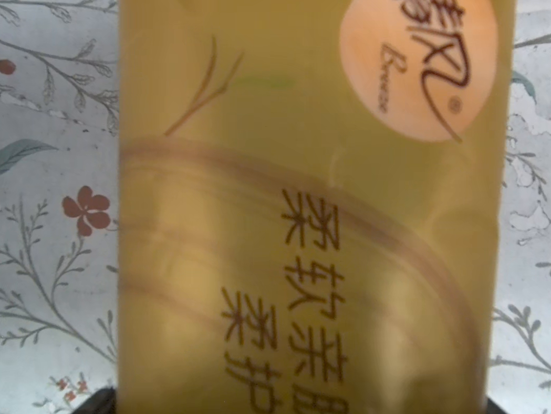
[request] What depth would a depth sensor at the camera report for the spot at [26, 319], in cm?
[reply] Roughly 15.1 cm.
[request] What depth would a depth sensor at the camera report for the spot at [235, 67], in cm?
[reply] Roughly 6.1 cm.
[request] What depth would a depth sensor at the camera report for the spot at [323, 86], in cm?
[reply] Roughly 6.0 cm.
